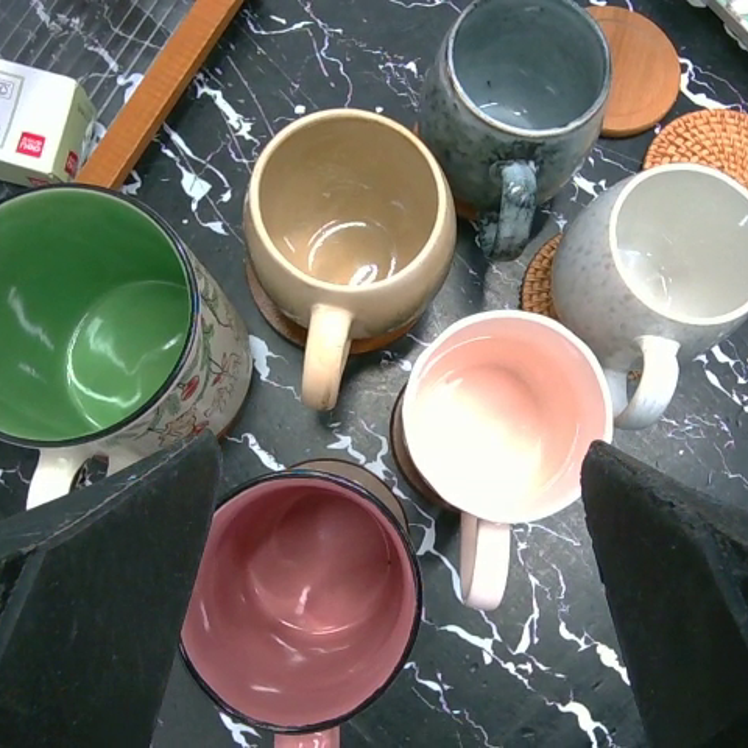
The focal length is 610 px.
How much approach distance remains between the fingertips and the pale mug at x=663, y=264?
(a) 4.8 in
(b) 10.6 in
(c) 7.1 in
(d) 15.9 in
Answer: c
Am I, at my fingertips, closer than 10 in to the maroon cup?
(a) No
(b) Yes
Answer: b
In which direction and by how much should the end effector translate sideways to align with the pale mug at x=663, y=264?
(a) left 5.6 in
(b) right 5.6 in
Answer: b
